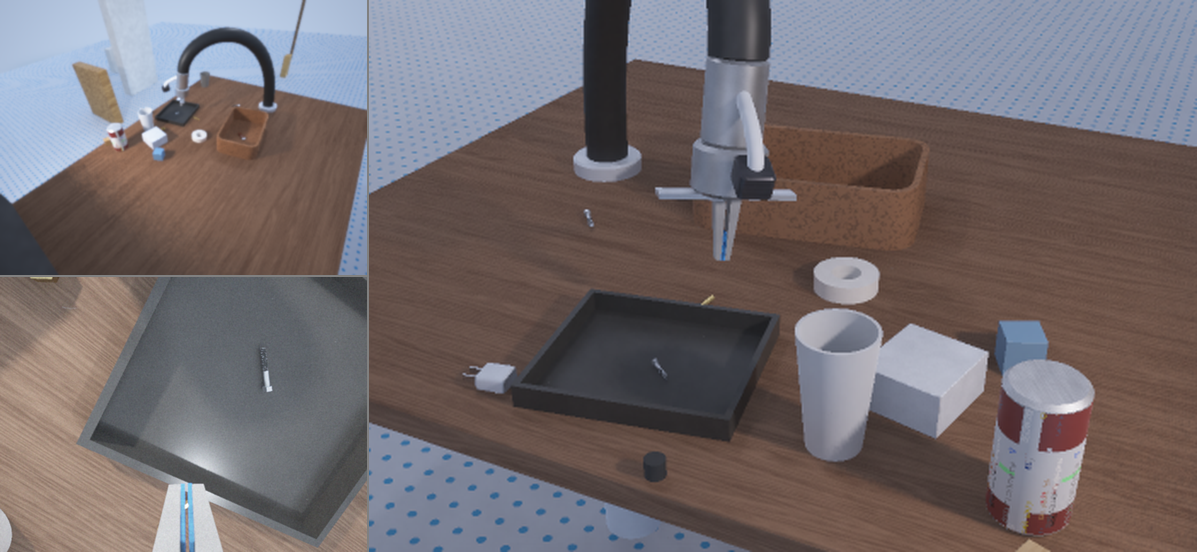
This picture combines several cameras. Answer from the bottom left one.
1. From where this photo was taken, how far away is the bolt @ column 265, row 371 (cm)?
18.8 cm
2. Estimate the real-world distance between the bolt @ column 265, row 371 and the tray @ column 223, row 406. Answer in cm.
3.8 cm
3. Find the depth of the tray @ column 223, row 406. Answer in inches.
7.7 in
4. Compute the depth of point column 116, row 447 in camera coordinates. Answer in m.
0.179 m
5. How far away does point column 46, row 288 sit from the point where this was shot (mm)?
165 mm
